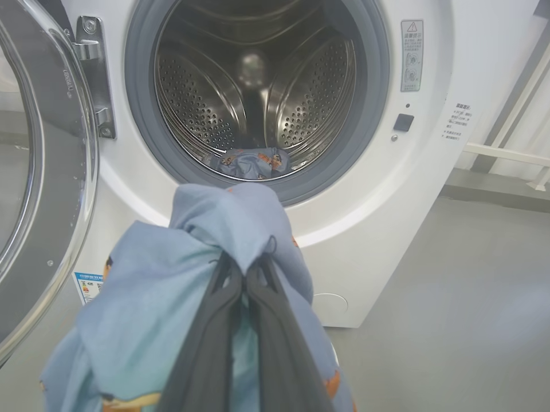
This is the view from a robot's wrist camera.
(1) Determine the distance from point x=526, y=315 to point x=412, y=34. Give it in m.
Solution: 0.849 m
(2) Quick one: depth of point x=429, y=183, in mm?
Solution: 426 mm
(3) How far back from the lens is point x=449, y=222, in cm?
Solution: 113.2 cm
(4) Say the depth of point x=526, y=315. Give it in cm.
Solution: 78.0 cm
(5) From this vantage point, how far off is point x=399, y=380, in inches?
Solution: 22.2 in
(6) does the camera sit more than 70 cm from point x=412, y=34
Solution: No
